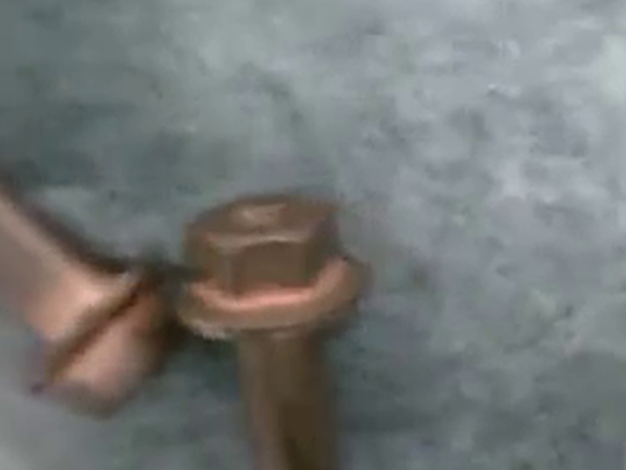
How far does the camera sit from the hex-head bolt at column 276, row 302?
10.8 centimeters

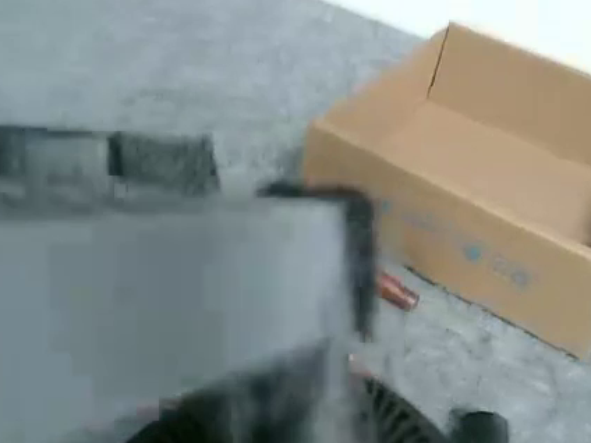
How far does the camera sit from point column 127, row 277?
6.6 centimeters

